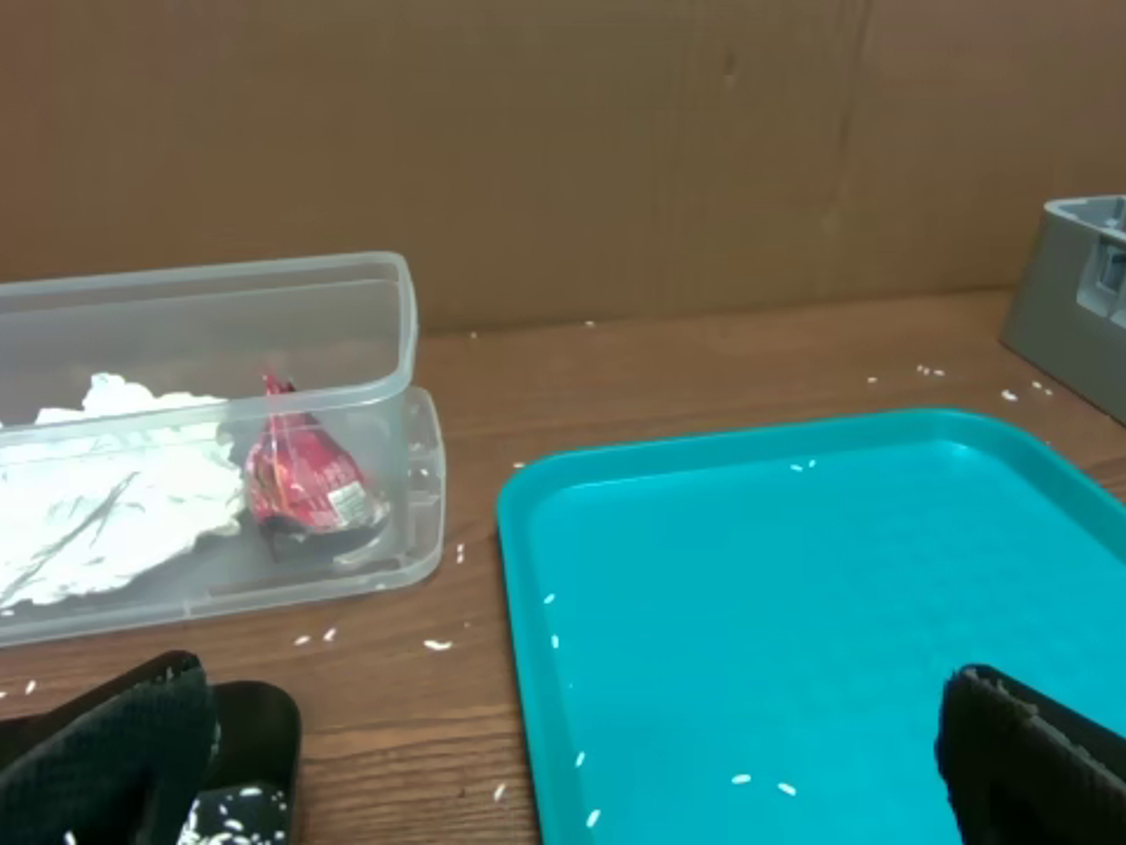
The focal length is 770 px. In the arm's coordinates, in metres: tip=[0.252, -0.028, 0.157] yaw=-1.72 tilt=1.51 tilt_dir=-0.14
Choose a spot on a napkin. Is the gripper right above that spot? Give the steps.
Napkin: at (73, 489)
Going straight down, the gripper lands: below the picture
Error right in the picture ≈ -0.214 m
Error up in the picture ≈ 0.195 m
Picture right, in the arm's axes = (cos(yaw), sin(yaw)) = (cos(-1.72), sin(-1.72)) = (-0.149, -0.989)
Picture up, in the arm's axes = (-sin(yaw), cos(yaw)) = (0.989, -0.149)
Move = error right · picture right + error up · picture up = -0.214 · (-0.149, -0.989) + 0.195 · (0.989, -0.149) = (0.225, 0.183) m
New position = tip + move = (0.252, -0.028) + (0.225, 0.183) = (0.477, 0.155) m
Length of the move = √(0.225² + 0.183²) = 0.290 m
Lined up (within 0.02 m)? 0.290 ≥ 0.02, so no
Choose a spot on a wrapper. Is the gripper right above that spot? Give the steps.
Wrapper: at (308, 480)
Going straight down, the gripper lands: below the picture
Error right in the picture ≈ -0.119 m
Error up in the picture ≈ 0.208 m
Picture right, in the arm's axes = (cos(yaw), sin(yaw)) = (cos(-1.72), sin(-1.72)) = (-0.149, -0.989)
Picture up, in the arm's axes = (-sin(yaw), cos(yaw)) = (0.989, -0.149)
Move = error right · picture right + error up · picture up = -0.119 · (-0.149, -0.989) + 0.208 · (0.989, -0.149) = (0.223, 0.087) m
New position = tip + move = (0.252, -0.028) + (0.223, 0.087) = (0.475, 0.059) m
Length of the move = √(0.223² + 0.087²) = 0.239 m
Lined up (within 0.02 m)? 0.239 ≥ 0.02, so no
